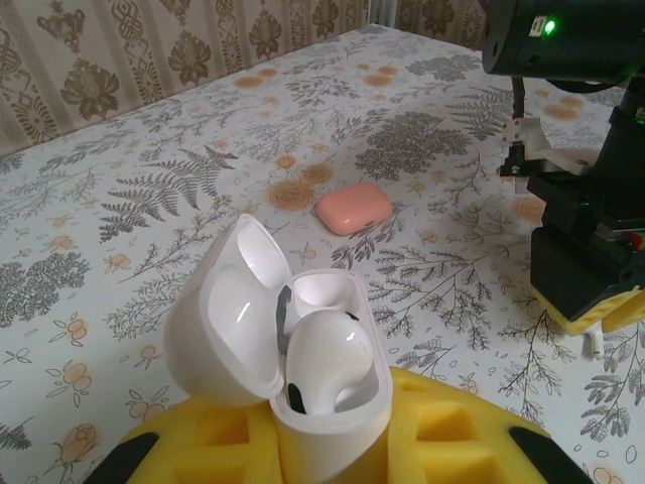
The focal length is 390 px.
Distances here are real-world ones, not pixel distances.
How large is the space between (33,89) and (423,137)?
0.441m

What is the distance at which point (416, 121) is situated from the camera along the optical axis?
46.9 centimetres

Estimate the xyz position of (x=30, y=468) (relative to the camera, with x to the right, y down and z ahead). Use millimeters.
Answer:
(-152, 116, 201)

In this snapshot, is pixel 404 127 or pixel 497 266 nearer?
pixel 497 266

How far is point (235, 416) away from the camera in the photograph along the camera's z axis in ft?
0.222

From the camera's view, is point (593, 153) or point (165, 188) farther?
point (165, 188)

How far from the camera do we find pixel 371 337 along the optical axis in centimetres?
7.7

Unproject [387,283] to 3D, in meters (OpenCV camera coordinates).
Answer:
(0.045, 0.030, 0.290)

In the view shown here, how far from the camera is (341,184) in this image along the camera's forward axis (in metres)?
0.377

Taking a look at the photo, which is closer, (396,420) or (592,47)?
(396,420)

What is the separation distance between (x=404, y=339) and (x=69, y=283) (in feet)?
0.807

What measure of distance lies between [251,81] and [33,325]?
41.4cm

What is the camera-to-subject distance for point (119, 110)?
1.684 ft

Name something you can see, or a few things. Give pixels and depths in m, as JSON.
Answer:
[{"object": "small glossy white charging case", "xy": [338, 444], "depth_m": 0.059}, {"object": "hinged lid", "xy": [226, 313], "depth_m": 0.064}]

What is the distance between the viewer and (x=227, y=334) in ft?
0.200

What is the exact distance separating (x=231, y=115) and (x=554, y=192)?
0.382 m

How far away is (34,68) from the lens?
42.8 centimetres

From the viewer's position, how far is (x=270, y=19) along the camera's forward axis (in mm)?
621
